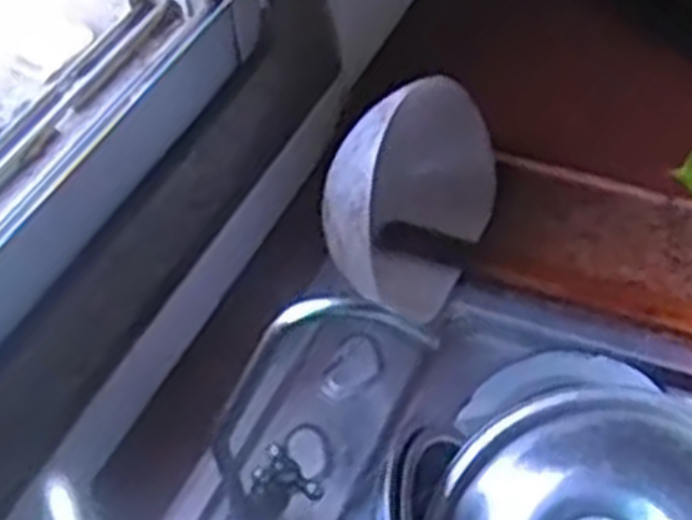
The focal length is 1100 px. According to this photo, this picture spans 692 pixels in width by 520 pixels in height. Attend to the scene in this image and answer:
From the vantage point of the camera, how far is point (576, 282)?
2.495ft

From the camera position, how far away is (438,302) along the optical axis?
76.1 centimetres

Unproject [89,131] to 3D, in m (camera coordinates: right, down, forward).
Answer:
(-0.156, -0.078, 0.678)

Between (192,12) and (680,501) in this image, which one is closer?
(680,501)

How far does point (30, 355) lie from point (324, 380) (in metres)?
0.19

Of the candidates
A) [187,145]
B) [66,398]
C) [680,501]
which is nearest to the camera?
[680,501]

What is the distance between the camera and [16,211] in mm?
639

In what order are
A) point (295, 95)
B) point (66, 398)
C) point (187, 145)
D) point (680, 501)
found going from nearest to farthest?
point (680, 501) < point (66, 398) < point (187, 145) < point (295, 95)

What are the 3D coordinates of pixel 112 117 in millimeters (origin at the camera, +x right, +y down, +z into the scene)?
(-144, -89, 686)

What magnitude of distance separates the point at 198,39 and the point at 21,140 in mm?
130

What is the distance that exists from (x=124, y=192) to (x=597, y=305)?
322 mm

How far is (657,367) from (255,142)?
31.4 centimetres

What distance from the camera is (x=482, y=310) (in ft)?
2.50

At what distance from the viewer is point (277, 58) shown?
771 millimetres

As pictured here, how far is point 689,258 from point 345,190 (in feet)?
0.86

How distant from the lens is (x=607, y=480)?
60.7 cm

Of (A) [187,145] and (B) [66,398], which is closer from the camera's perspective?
(B) [66,398]

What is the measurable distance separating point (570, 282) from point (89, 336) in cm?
32.4

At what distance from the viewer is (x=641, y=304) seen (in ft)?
2.44

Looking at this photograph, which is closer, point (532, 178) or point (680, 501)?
point (680, 501)

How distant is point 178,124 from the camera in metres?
0.72

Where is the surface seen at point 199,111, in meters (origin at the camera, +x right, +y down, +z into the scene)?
(-0.096, -0.098, 0.729)

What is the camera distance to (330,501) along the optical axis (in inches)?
26.92
